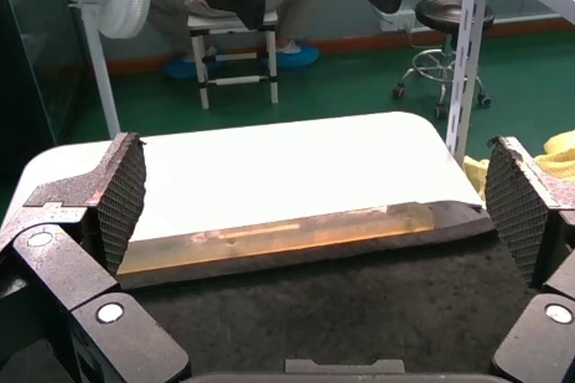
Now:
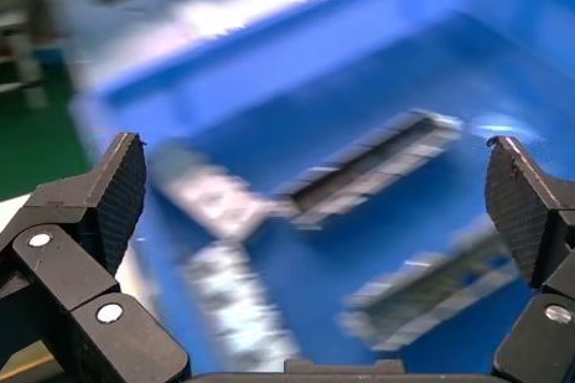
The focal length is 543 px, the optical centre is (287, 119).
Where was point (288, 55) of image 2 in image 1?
out of view
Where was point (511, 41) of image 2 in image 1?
out of view
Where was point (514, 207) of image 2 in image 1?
on the gripper
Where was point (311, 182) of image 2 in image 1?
out of view
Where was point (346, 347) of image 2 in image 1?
out of view
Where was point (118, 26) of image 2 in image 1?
out of view
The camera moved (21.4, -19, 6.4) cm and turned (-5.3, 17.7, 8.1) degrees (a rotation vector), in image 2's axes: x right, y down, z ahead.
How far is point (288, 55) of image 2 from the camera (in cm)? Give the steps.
Match in image 1: out of view, so can't triangulate
Depth ≈ 44.7 cm
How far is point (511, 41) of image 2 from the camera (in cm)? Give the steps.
Match in image 1: out of view, so can't triangulate
Depth ≈ 45.7 cm
